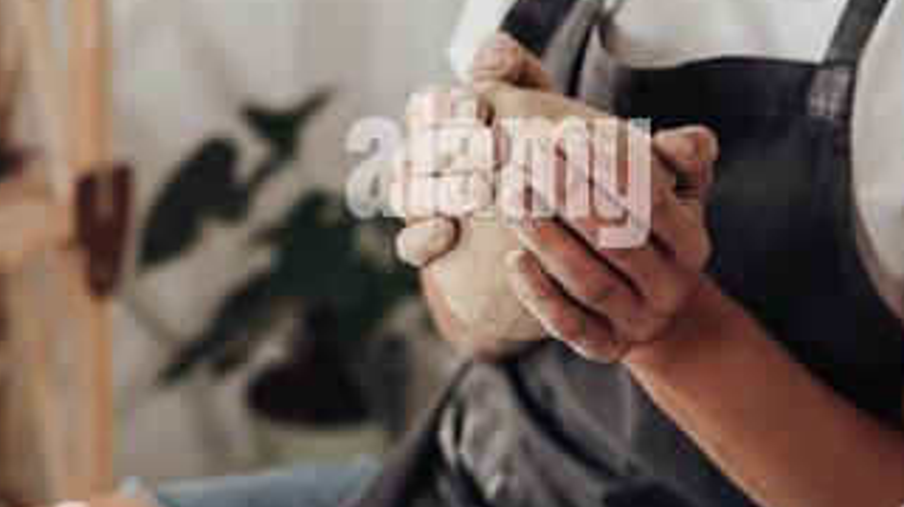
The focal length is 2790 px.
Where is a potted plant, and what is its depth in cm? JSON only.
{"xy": [291, 297], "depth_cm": 283.4}
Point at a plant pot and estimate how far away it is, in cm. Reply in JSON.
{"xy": [308, 421], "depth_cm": 290.2}
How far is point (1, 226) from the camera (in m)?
2.531
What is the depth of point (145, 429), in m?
3.085
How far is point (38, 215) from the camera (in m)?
2.566
